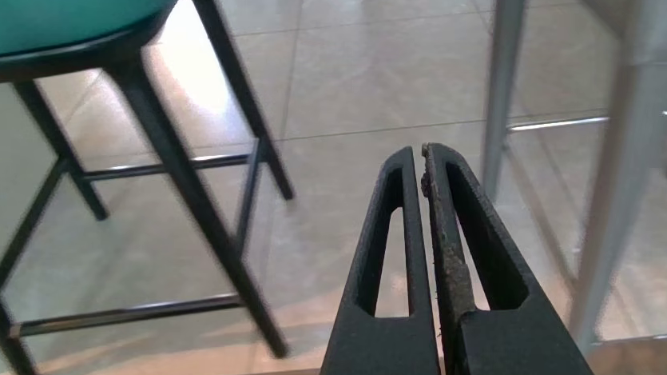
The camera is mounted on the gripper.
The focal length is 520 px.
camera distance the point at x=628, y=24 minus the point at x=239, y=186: -774 millimetres
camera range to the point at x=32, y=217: 872 millimetres
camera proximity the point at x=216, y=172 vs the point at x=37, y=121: the point at x=37, y=121
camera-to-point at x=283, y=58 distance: 1552 millimetres
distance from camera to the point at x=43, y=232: 1128 millimetres
